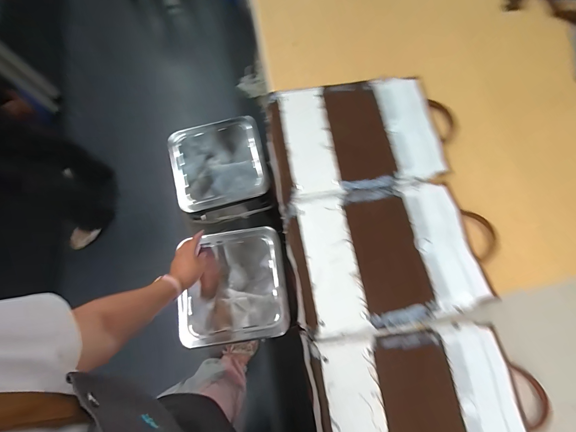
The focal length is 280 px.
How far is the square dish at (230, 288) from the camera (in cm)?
75.5
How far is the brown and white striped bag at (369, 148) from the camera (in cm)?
57.5
